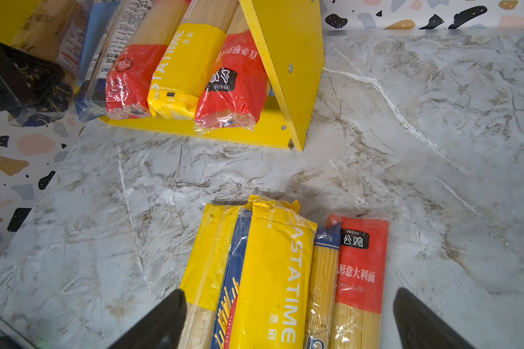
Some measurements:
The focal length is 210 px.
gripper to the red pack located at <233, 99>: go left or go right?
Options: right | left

left

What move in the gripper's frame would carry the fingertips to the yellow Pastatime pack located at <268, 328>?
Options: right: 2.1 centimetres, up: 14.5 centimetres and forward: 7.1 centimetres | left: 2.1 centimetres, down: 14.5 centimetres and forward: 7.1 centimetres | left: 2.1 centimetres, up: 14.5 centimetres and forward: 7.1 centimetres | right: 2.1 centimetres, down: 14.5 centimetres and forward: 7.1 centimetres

left: 2.1 centimetres, down: 14.5 centimetres and forward: 7.1 centimetres

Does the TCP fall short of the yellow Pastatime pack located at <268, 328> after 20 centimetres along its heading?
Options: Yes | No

No

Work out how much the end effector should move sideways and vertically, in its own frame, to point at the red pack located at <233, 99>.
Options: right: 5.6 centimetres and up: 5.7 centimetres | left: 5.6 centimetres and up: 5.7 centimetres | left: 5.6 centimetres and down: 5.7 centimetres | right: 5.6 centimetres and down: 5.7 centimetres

left: 5.6 centimetres and up: 5.7 centimetres

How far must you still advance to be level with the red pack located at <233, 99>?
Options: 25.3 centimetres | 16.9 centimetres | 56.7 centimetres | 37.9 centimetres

16.9 centimetres

